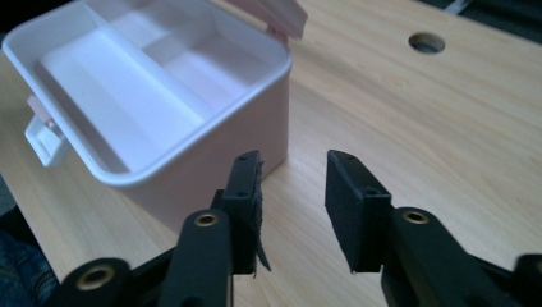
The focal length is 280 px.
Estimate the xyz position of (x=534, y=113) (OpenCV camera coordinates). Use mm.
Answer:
(305, -46, 319)

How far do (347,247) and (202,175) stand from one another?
0.15 meters

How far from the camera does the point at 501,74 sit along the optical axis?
1.161 feet

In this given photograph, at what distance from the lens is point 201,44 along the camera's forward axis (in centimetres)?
25.5

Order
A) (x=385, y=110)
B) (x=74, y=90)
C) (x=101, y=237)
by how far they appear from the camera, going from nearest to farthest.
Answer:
(x=74, y=90), (x=101, y=237), (x=385, y=110)

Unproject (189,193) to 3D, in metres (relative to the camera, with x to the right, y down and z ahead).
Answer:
(-0.061, 0.031, 0.210)

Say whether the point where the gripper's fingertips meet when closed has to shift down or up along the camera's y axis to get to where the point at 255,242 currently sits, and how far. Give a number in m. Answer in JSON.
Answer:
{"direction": "down", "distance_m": 0.018}

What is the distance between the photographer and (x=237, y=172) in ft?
0.29

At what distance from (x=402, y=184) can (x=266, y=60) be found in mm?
183

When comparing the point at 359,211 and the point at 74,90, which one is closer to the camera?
the point at 359,211

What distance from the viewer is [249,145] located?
0.23 metres

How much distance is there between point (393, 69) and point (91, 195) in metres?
0.40

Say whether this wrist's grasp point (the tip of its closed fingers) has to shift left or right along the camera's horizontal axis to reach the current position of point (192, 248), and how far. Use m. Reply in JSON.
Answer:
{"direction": "left", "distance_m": 0.025}

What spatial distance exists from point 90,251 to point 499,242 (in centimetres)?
38.3

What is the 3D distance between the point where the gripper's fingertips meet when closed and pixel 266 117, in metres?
0.11

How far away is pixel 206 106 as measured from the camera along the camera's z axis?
7.72 inches

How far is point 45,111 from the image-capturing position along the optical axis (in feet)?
0.64

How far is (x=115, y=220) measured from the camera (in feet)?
0.93

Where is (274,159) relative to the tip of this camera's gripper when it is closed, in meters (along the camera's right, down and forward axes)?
(-0.005, 0.000, 0.171)

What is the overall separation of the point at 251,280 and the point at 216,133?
5.56 inches

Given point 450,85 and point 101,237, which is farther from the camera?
point 450,85

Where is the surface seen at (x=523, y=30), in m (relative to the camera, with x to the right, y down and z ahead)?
(1.265, -0.616, 1.385)

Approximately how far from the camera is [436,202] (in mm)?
271

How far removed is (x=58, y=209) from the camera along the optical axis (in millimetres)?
296

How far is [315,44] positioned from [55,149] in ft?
1.13

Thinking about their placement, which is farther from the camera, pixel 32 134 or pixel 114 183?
pixel 32 134

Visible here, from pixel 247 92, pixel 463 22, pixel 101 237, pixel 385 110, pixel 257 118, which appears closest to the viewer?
pixel 247 92
